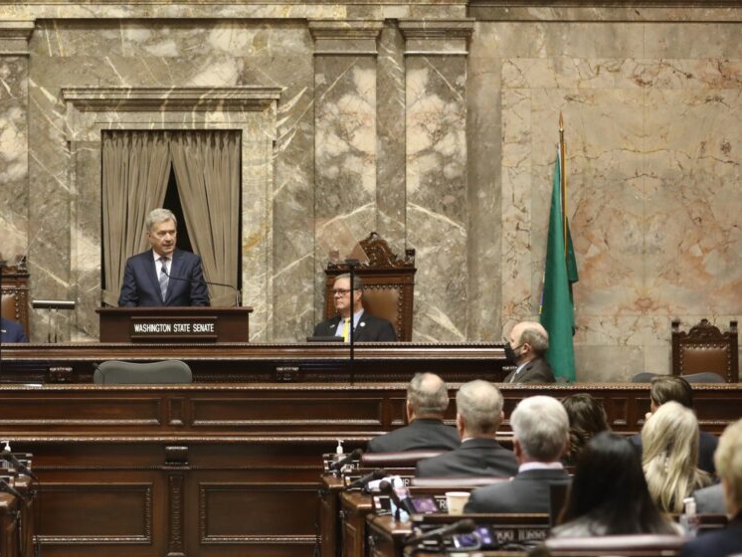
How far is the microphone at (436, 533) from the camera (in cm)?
918.7
